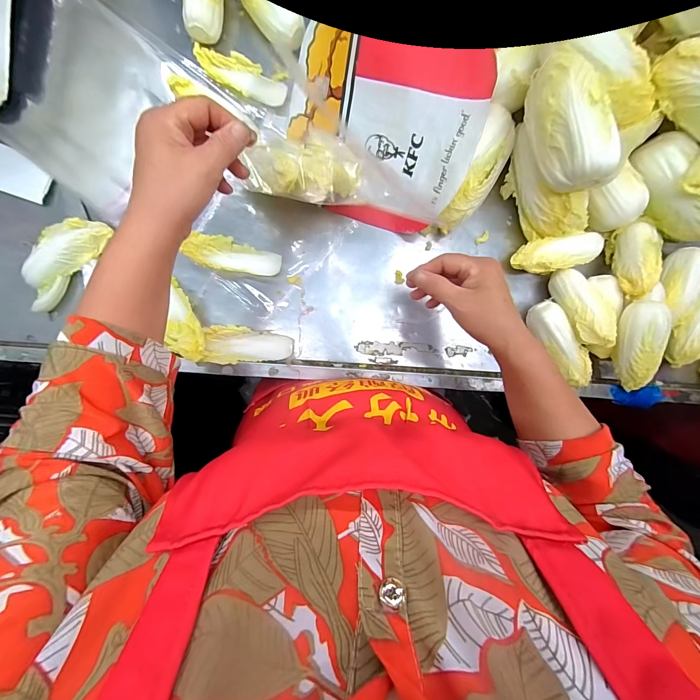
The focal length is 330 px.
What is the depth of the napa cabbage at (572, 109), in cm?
35.5
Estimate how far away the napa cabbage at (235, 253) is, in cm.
44.7
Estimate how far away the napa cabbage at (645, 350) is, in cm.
42.6
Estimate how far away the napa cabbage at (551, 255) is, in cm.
45.7
